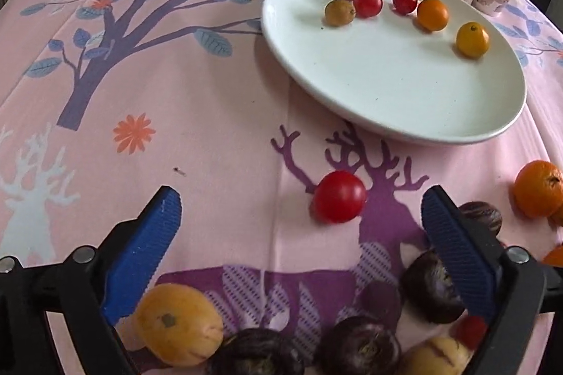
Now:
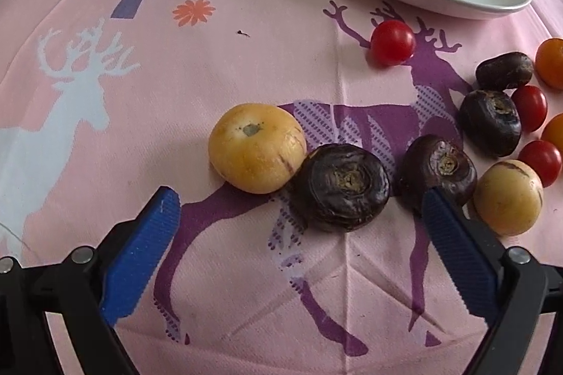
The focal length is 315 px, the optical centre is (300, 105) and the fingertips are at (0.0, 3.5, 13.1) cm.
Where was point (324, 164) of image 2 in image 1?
[238, 352]
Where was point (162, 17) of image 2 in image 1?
[104, 134]
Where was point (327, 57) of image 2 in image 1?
[265, 209]
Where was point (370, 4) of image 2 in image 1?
[328, 126]
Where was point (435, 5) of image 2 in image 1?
[401, 139]
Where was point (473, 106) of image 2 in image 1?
[418, 275]
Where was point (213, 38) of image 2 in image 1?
[149, 176]
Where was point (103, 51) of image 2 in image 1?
[48, 170]
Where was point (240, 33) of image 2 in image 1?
[177, 170]
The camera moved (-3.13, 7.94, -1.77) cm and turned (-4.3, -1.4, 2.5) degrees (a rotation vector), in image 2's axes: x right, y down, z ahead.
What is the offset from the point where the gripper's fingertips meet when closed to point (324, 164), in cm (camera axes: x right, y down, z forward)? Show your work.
Match in image 1: (238, 352)
Lens distortion: too large to triangulate
Depth by eye: about 13.2 cm
Right of the camera = (x - centre x) * depth / focal length = (324 - 300) * 13.2 / 315 = 1.0 cm
Down from the camera = (y - centre y) * depth / focal length = (164 - 105) * 13.2 / 315 = 2.5 cm
From the fingertips = (right, down, depth) - fingertips = (1.0, 2.5, 13.2) - (0.0, 3.5, 13.1) = (1.0, -1.0, 0.1) cm
Between the fingers? yes
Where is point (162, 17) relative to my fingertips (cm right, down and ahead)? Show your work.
Match in image 1: (104, 134)
Lens distortion: too large to triangulate
Depth by eye: about 21.6 cm
Right of the camera: about -10.5 cm
Down from the camera: about -6.7 cm
From the fingertips = (right, down, depth) - fingertips = (-10.5, -6.7, 21.6) - (0.0, 3.5, 13.1) = (-10.5, -10.2, 8.5) cm
Between the fingers? no
